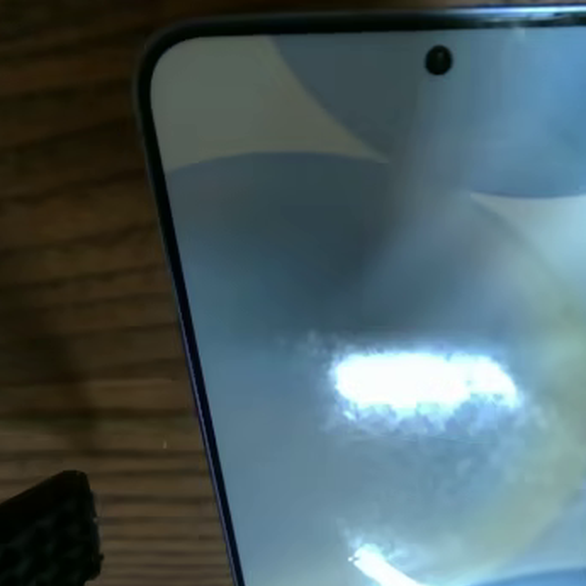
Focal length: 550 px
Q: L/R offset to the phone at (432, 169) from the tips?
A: right 1.0 cm
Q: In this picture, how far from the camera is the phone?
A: 7.5 cm
